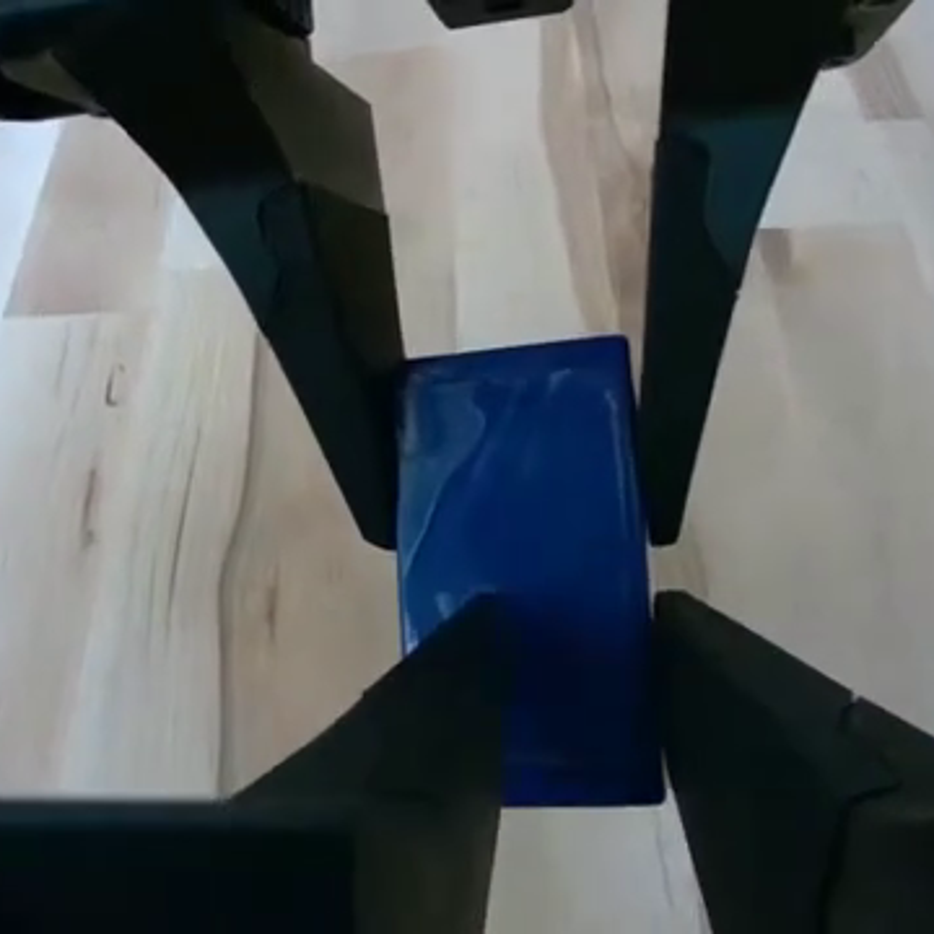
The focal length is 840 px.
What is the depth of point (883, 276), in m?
0.235
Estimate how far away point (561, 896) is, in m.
0.164
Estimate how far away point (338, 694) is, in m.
0.185
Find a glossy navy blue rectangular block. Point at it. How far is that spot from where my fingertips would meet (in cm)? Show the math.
Where the fingertips would meet: at (586, 621), depth: about 11.0 cm
Glossy navy blue rectangular block: at (520, 514), depth: about 10.9 cm
Forward = object depth - fingertip depth = 10.9 - 11.0 = -0.1 cm
Right of the fingertips: about -0.9 cm
Down from the fingertips: about -1.4 cm
Straight-line distance = sqrt(forward^2 + right^2 + down^2) = sqrt((-0.1)^2 + (-0.9)^2 + (-1.4)^2) = 1.7 cm
